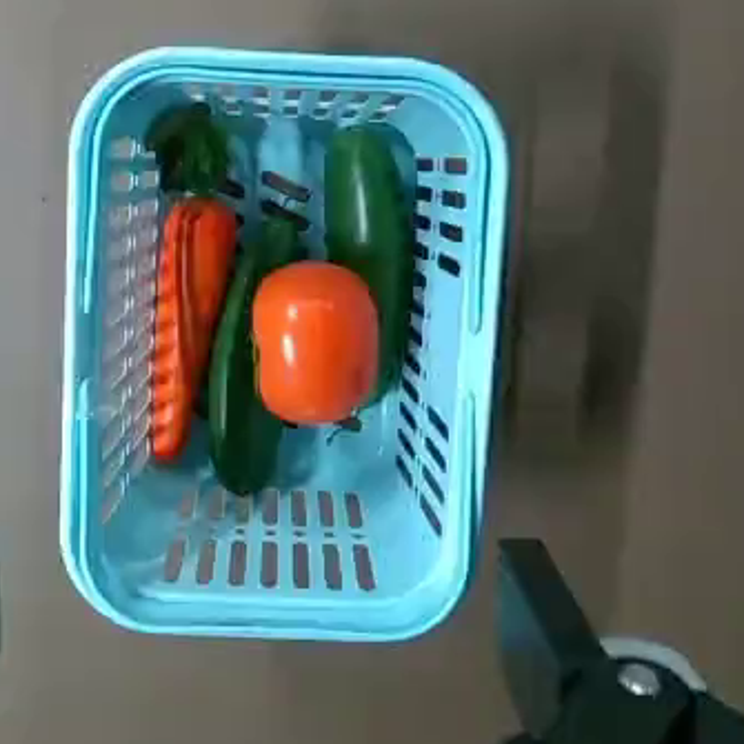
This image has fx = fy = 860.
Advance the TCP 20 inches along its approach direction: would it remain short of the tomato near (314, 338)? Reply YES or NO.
NO
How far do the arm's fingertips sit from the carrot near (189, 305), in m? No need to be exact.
0.36
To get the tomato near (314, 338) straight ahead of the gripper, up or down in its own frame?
down
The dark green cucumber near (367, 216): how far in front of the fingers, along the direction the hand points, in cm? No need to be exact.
35
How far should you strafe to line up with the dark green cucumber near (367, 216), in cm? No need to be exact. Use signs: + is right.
5
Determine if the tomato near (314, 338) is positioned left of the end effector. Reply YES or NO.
NO
